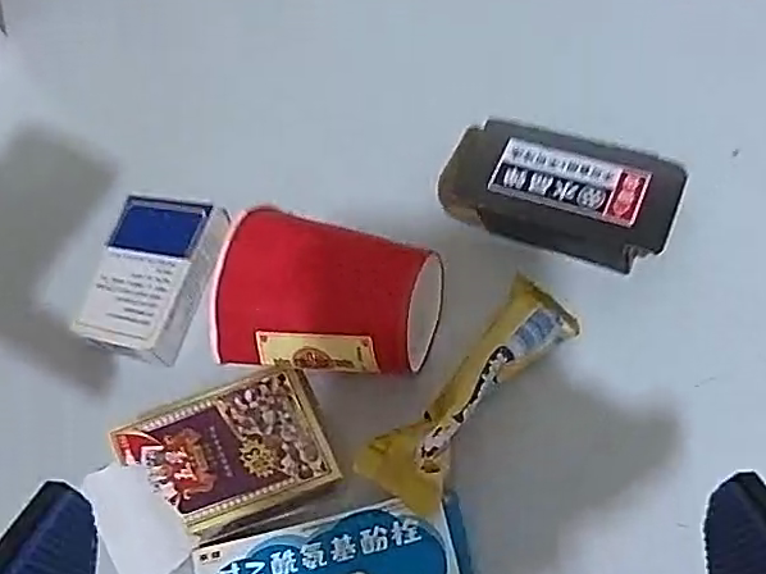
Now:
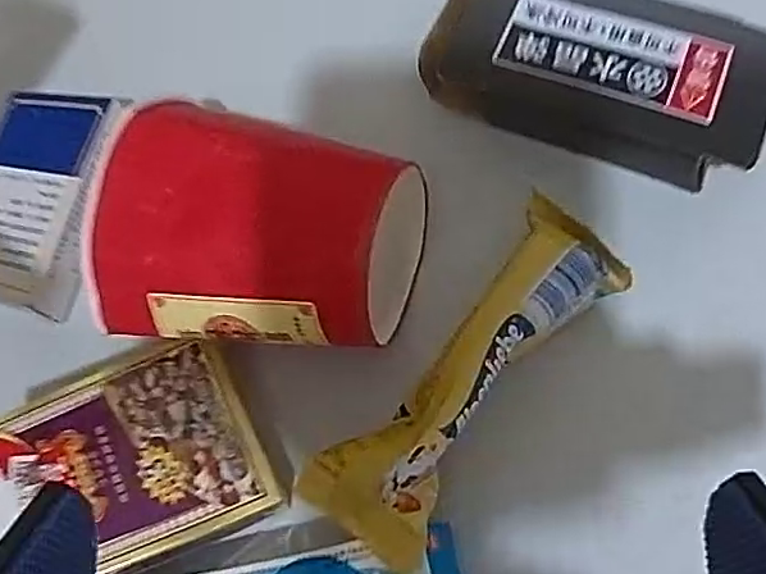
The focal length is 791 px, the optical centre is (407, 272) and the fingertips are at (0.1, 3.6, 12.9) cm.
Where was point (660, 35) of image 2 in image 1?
[601, 167]
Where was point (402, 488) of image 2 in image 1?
[427, 456]
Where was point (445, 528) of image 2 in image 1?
[452, 493]
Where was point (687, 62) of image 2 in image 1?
[618, 185]
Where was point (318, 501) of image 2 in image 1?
[368, 473]
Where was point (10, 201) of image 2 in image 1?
[132, 275]
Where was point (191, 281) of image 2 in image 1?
[286, 324]
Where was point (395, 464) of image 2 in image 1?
[423, 440]
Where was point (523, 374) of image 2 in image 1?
[506, 393]
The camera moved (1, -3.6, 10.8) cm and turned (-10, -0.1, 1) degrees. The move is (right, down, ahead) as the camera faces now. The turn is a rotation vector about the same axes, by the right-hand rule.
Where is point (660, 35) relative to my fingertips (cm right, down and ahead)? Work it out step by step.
Same point in image 1: (601, 167)
Lens distortion: too large to triangulate
Depth ≈ 21.9 cm
Right of the camera ≈ 7.5 cm
Down from the camera ≈ -7.0 cm
Offset = (right, down, depth) − fingertips = (7.5, -7.0, 21.9) − (0.1, 3.6, 12.9) = (7.4, -10.6, 9.0) cm
Between the fingers? no
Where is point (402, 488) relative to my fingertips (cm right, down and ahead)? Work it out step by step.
Same point in image 1: (427, 456)
Lens distortion: small
Corrected for the turn = (427, 456) rotated by (10, 0.1, -1) degrees = (430, 314)
Disparity in y = 314 − 488 = -174 px
Pixels from centre = 314 − 272 = 42 px
Depth = (focal length × move down − pixels from centre × move ahead) ÷ disparity = (791 × (-3.6) − 42 × 10.8) ÷ (-174) = (-2847.6 − 453.6) ÷ (-174) = -3301.2 ÷ (-174) = 19.0 cm
Right of the camera = (x − centre x) × depth ÷ focal length = (402 − 407) × 19.0 ÷ 791 = -0.1 cm
Down from the camera = (y − centre y) × depth ÷ focal length = (488 − 272) × 19.0 ÷ 791 = 5.2 cm
Offset = (right, down, depth) − fingertips = (-0.1, 5.2, 19.0) − (0.1, 3.6, 12.9) = (-0.2, 1.6, 6.1) cm
Between the fingers? no
